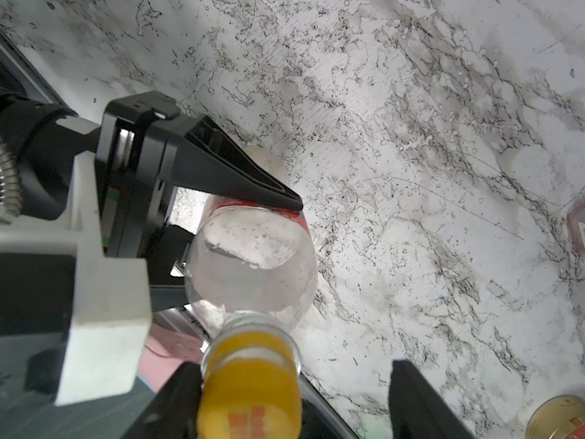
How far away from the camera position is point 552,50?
31.4cm

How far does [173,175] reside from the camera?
0.153m

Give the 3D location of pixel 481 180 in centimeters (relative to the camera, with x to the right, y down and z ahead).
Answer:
(20.5, -4.0, 34.3)

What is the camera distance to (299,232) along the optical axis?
0.551 feet

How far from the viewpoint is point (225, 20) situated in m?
0.277

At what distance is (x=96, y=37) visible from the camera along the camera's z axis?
0.272 metres

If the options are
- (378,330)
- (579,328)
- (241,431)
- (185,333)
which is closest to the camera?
(241,431)

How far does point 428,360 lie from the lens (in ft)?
1.299

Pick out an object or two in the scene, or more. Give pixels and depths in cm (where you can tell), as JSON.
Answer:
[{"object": "tall bottle", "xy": [250, 259]}, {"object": "orange-yellow cap", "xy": [250, 414], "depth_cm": 8.8}]

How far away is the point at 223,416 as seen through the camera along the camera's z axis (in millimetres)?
88

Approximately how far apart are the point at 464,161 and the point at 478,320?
182 millimetres

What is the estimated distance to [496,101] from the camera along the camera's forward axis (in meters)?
0.322

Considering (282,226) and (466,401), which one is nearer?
(282,226)

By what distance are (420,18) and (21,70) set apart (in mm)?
355

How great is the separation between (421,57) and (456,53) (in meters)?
0.036

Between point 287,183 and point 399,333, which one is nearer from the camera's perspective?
point 287,183

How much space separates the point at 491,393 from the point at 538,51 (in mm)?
381

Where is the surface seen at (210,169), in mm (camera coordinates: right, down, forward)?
(-39, -23, 156)
